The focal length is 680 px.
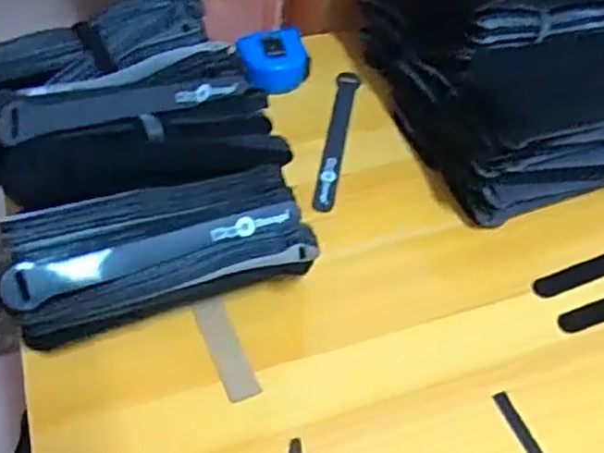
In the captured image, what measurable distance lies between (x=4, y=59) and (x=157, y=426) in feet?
1.030

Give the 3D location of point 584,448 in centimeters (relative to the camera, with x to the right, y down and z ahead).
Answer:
(19.5, 15.4, 46.7)

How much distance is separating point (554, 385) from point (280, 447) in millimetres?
205

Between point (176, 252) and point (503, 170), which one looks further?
point (503, 170)

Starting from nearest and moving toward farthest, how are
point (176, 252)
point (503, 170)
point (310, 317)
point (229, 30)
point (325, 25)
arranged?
1. point (176, 252)
2. point (503, 170)
3. point (310, 317)
4. point (325, 25)
5. point (229, 30)

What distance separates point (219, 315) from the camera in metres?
0.506

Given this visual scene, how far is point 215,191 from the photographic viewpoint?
48.4 cm

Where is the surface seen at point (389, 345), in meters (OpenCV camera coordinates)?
(0.067, 0.091, 0.516)

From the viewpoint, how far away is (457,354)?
1.681 ft

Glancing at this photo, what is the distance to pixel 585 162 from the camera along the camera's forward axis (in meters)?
0.580

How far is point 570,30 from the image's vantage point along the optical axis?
61.7 cm

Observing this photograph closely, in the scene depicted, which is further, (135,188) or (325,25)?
(325,25)

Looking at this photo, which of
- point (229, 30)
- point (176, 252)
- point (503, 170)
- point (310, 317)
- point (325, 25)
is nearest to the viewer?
point (176, 252)

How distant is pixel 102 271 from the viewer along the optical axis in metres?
0.437

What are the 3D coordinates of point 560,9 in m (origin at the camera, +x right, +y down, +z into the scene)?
(0.241, -0.202, 0.630)

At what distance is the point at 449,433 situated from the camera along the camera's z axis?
46.4cm

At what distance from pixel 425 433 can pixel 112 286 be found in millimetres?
234

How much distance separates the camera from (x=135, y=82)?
19.12 inches

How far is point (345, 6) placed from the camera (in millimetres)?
773

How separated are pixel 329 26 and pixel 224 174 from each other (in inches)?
14.89

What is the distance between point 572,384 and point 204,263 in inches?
11.04

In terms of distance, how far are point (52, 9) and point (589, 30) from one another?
56.60 inches

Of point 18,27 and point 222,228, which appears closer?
point 222,228
